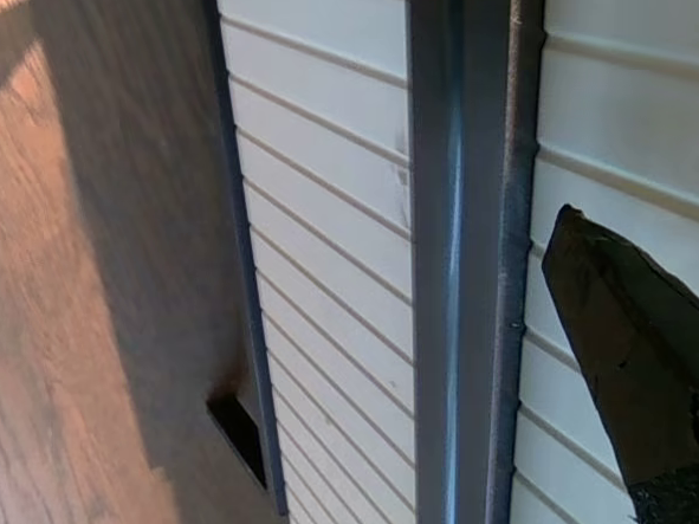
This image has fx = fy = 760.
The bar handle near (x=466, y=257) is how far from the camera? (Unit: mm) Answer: about 173 mm
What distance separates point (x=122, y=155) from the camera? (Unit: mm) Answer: about 393 mm
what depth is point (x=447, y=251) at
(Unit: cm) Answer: about 17.6 cm
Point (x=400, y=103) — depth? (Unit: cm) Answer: about 19.2 cm
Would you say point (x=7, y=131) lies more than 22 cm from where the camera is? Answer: yes
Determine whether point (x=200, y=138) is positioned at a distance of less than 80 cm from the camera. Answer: yes
